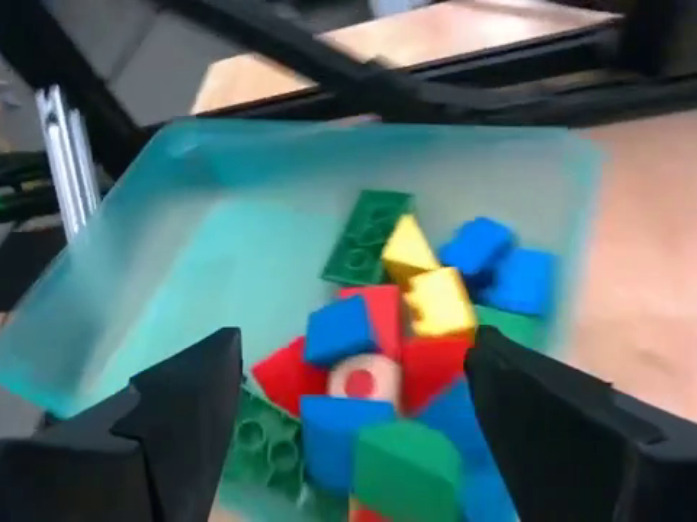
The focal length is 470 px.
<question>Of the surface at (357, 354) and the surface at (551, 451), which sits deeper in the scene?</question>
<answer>The surface at (357, 354).</answer>
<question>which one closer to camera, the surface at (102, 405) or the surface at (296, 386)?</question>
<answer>The surface at (102, 405).</answer>
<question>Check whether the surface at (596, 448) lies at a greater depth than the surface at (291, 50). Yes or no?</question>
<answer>No.</answer>
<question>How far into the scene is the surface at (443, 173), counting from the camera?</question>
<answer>26.1 centimeters.</answer>
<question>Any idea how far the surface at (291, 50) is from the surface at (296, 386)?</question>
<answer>18.1 centimeters.</answer>
